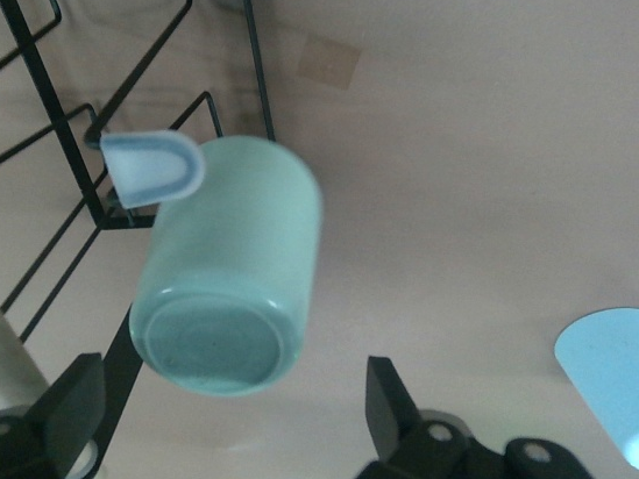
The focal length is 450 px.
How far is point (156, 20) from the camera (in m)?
0.24
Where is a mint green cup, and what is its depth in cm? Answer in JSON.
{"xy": [233, 259], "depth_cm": 14.5}
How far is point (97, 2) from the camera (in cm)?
23.9
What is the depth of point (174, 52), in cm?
24.9
